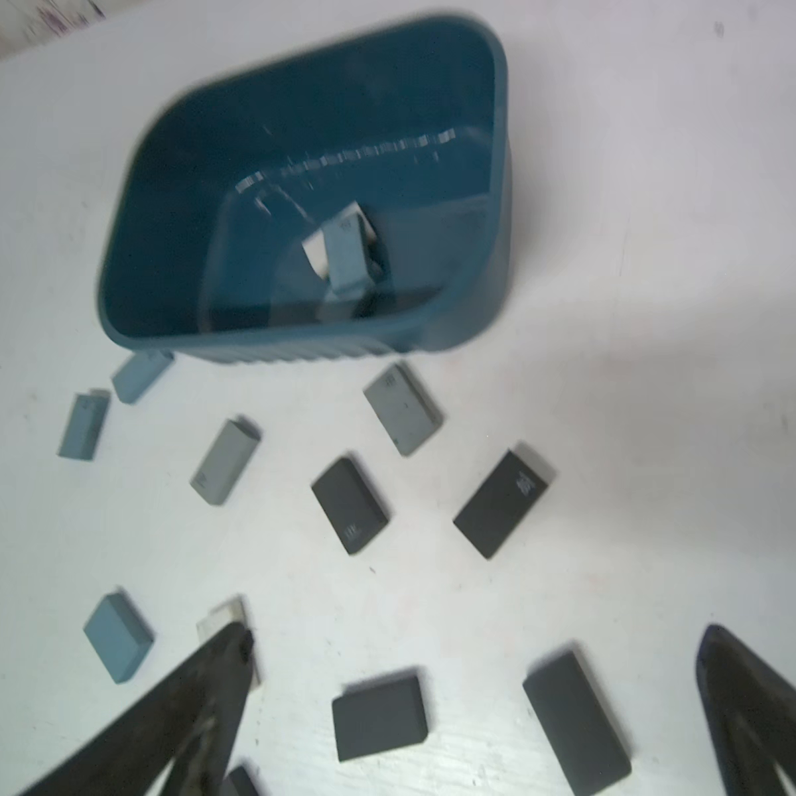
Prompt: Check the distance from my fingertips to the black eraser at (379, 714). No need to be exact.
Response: 16 cm

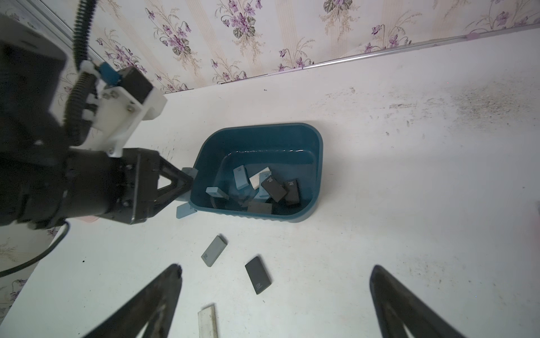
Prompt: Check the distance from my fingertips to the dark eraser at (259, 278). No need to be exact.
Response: 23 cm

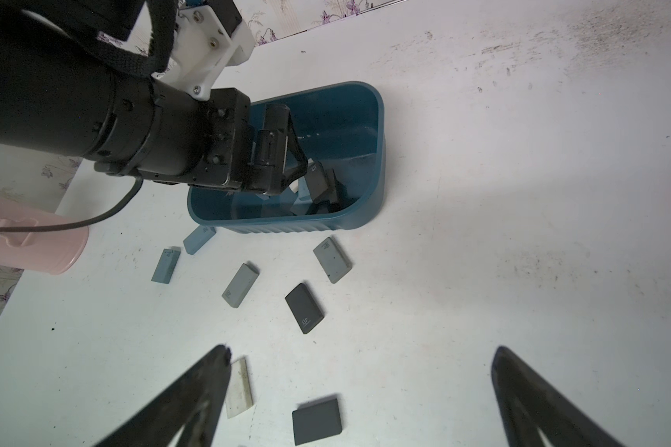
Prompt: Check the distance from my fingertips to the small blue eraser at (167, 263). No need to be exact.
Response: 39 cm

